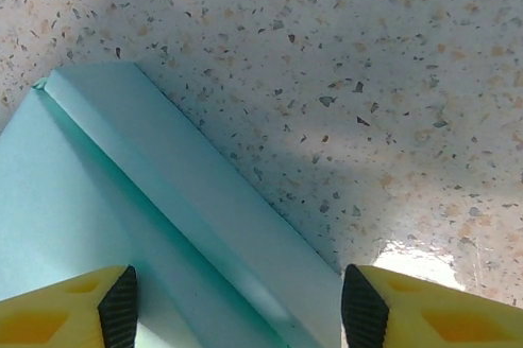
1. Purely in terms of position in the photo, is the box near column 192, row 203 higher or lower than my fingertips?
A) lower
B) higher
B) higher
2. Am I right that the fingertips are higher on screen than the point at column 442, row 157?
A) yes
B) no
B) no
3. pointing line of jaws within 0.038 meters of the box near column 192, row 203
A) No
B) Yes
B) Yes
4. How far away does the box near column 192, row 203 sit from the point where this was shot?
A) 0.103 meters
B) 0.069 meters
A) 0.103 meters
